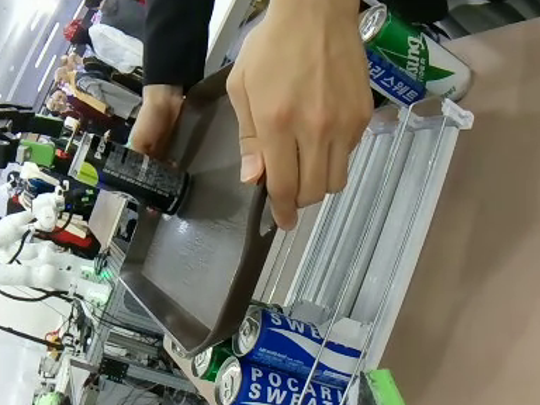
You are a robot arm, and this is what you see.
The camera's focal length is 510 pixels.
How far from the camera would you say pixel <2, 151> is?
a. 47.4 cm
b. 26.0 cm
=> a. 47.4 cm
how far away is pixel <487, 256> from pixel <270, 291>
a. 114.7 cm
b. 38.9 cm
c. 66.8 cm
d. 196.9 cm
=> b. 38.9 cm
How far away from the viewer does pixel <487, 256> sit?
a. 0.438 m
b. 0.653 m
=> a. 0.438 m
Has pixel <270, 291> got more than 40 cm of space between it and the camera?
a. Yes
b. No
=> a. Yes
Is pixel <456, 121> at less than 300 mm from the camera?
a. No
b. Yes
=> a. No
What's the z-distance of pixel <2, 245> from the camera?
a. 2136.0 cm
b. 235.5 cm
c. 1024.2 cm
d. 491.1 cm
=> b. 235.5 cm
